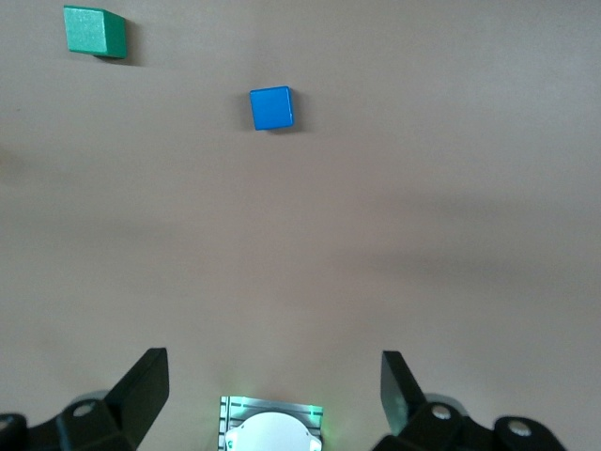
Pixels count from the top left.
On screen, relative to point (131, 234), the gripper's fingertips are lower.
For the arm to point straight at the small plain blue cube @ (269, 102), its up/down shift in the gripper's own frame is 18 centimetres up.
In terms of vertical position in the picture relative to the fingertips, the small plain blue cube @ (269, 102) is further up.
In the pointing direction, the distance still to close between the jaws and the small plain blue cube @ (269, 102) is 32 centimetres.
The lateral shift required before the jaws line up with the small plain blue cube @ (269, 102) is 3 centimetres left.
